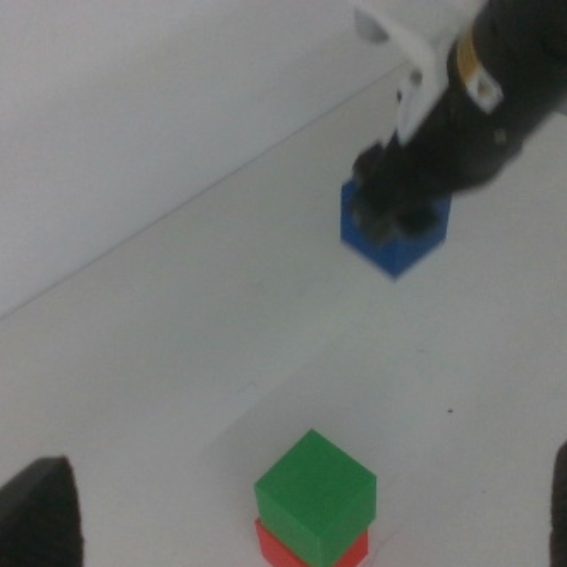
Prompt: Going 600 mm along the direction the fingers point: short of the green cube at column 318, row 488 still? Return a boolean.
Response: False

